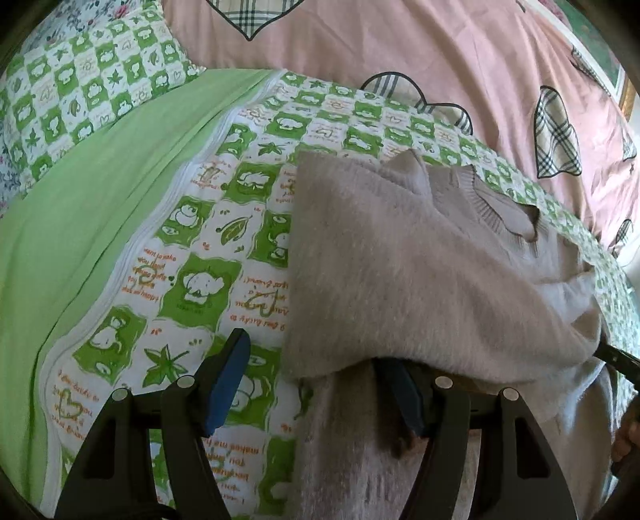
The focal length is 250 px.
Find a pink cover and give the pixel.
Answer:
(400,52)

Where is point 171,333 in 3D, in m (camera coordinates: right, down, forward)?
(-0.077, 0.034, 0.114)

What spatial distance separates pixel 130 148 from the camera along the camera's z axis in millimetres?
184

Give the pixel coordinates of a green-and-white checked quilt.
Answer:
[192,248]

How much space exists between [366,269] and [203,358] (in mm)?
92

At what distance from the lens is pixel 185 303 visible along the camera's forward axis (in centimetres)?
12.5

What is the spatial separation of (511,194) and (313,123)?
1.014ft

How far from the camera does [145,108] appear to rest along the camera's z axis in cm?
22.9

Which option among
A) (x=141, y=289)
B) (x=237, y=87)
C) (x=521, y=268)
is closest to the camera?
(x=141, y=289)

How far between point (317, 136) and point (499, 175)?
29.0cm

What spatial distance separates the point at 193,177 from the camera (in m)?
0.176

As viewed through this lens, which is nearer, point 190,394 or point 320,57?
point 190,394

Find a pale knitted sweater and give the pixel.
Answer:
(400,260)

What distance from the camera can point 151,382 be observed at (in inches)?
3.74

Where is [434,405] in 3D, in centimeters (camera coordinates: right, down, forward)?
(4.0, 4.5, 6.6)

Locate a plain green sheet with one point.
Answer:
(80,224)

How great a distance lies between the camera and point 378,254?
0.388 ft

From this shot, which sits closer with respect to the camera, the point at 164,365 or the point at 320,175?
the point at 164,365

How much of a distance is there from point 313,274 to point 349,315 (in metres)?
0.028

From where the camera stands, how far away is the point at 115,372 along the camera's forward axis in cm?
8.9

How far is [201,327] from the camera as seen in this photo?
0.393 feet
